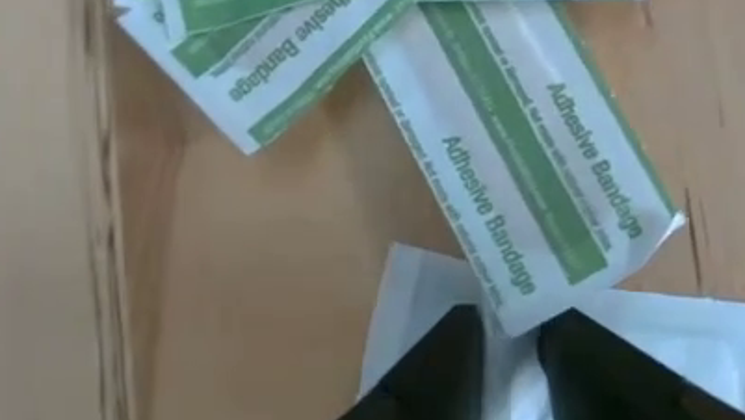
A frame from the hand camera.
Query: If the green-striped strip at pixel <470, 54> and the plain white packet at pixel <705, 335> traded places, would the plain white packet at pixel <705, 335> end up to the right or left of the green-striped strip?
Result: left
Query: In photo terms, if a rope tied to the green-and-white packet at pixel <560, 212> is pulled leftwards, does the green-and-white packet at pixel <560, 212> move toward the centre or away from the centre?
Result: toward the centre
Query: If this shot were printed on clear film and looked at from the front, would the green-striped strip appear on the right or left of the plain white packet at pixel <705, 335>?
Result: left
